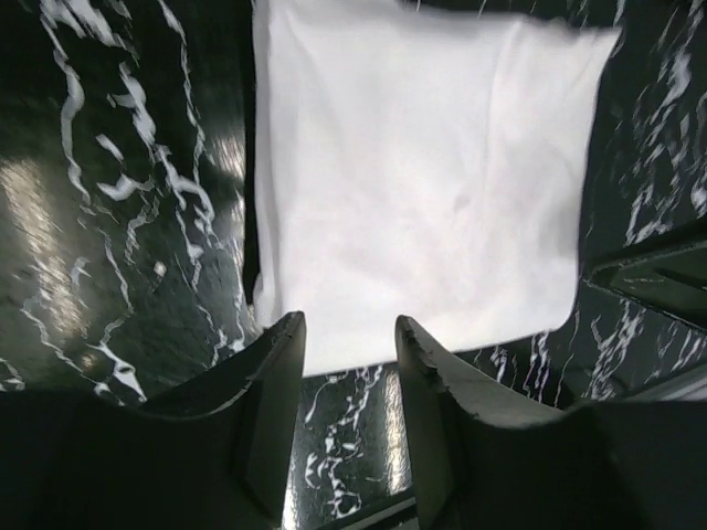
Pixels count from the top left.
the point at (238, 360) depth from viewpoint (millimeters):
99
more distant: the point at (21, 129) or the point at (446, 290):
point at (446, 290)
the point at (458, 71) z-depth (millimeters):
255
real distance the point at (238, 360) to the point at (458, 71) (millimeters):
227
estimated 3D distance, the point at (61, 348) to the point at (21, 129) (millimeters):
114
the point at (632, 69) / the point at (19, 313) distance (millimeters):
452
camera-nearest of the point at (61, 348) and the point at (632, 69):
point at (61, 348)
